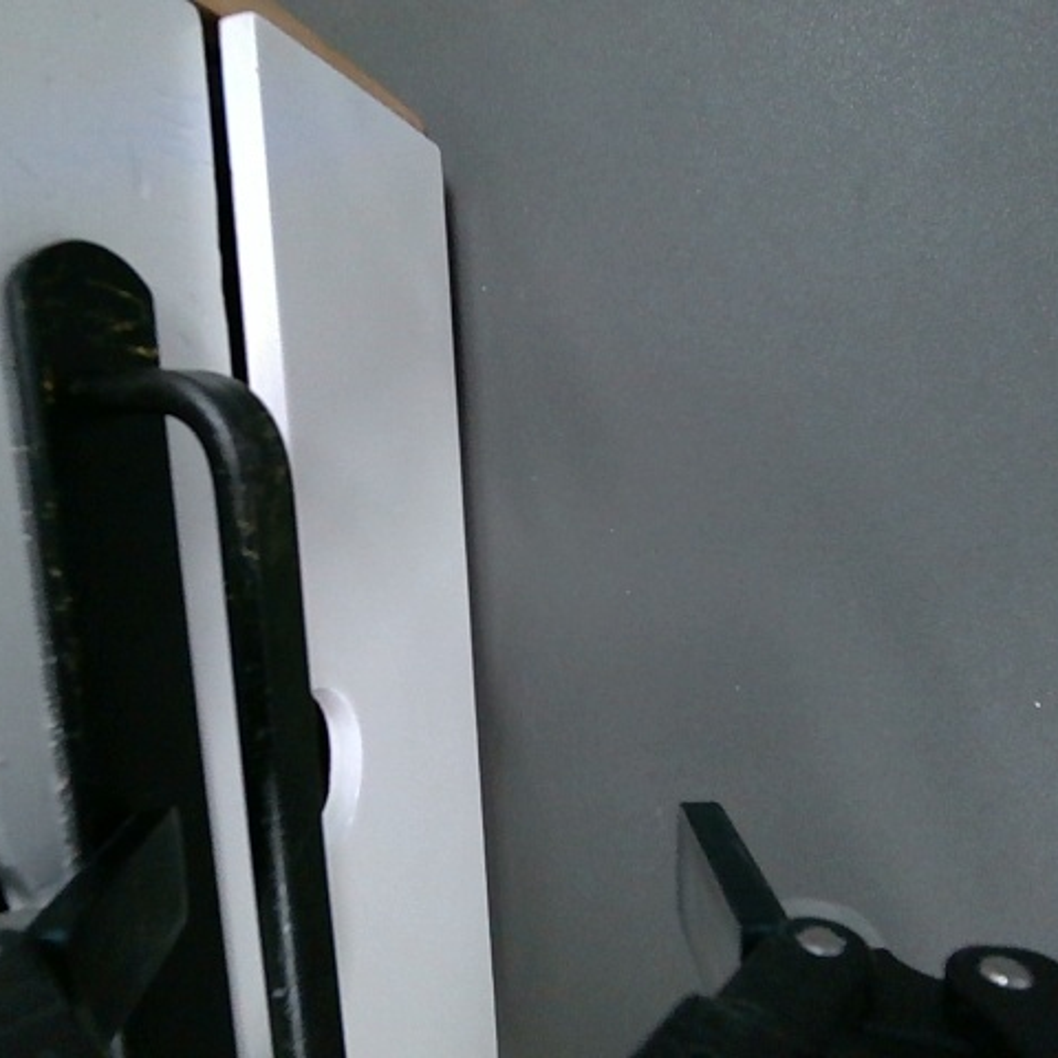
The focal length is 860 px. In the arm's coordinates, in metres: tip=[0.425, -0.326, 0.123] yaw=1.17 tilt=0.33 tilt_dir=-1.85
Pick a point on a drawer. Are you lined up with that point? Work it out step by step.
Drawer: pixel (355, 549)
Where the gripper would land: (581, 674)
Error right in the picture ~ -0.036 m
Error up in the picture ~ 0.054 m
Picture right, in the arm's axes = (cos(yaw), sin(yaw)) = (cos(1.17), sin(1.17)) = (0.390, 0.921)
Picture up, in the arm's axes = (-sin(yaw), cos(yaw)) = (-0.921, 0.390)
Move = error right * picture right + error up * picture up = -0.036 * (0.390, 0.921) + 0.054 * (-0.921, 0.390) = (-0.064, -0.012) m
New position = tip + move = (0.425, -0.326) + (-0.064, -0.012) = (0.361, -0.338) m
Length of the move = sqrt((-0.064)**2 + (-0.012)**2) = 0.065 m
Lined up (within 0.02 m)? 0.065 >= 0.02, so no
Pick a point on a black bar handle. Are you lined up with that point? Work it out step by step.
Black bar handle: pixel (247, 662)
Where the gripper would land: (581, 674)
Error right in the picture ~ -0.015 m
Error up in the picture ~ 0.048 m
Picture right, in the arm's axes = (cos(yaw), sin(yaw)) = (cos(1.17), sin(1.17)) = (0.390, 0.921)
Picture up, in the arm's axes = (-sin(yaw), cos(yaw)) = (-0.921, 0.390)
Move = error right * picture right + error up * picture up = -0.015 * (0.390, 0.921) + 0.048 * (-0.921, 0.390) = (-0.050, 0.005) m
New position = tip + move = (0.425, -0.326) + (-0.050, 0.005) = (0.375, -0.321) m
Length of the move = sqrt((-0.050)**2 + 0.005**2) = 0.050 m
Lined up (within 0.02 m)? 0.050 >= 0.02, so no
